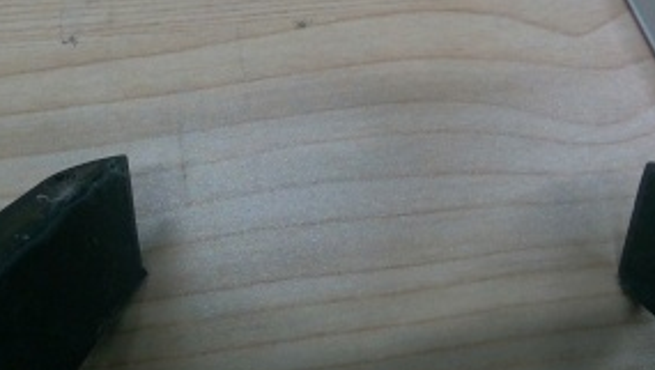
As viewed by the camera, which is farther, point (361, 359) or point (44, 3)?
point (44, 3)

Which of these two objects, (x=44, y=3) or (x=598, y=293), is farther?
(x=44, y=3)

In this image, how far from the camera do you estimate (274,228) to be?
0.329 feet

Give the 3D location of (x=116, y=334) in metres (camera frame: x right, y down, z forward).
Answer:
(-0.039, 0.027, 0.093)

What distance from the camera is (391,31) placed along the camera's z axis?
0.387ft

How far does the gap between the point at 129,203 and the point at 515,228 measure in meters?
0.073

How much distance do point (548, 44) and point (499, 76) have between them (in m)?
0.016

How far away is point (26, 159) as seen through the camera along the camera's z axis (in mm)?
106

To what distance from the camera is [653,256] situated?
0.254 ft

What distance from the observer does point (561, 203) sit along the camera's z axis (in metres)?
0.101

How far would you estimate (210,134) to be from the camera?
108 millimetres

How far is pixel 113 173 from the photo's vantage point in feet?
0.262

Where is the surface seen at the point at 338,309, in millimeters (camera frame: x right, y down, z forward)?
(2, 23, 94)

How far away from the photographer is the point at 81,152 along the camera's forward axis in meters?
0.107

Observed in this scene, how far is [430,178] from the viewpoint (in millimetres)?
104

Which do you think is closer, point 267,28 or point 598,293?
point 598,293

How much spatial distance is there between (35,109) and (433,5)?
0.314ft

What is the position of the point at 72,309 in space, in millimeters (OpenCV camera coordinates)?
(-35, 17, 70)

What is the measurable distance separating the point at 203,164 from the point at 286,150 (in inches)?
0.69

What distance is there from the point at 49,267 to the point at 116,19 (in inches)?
2.99
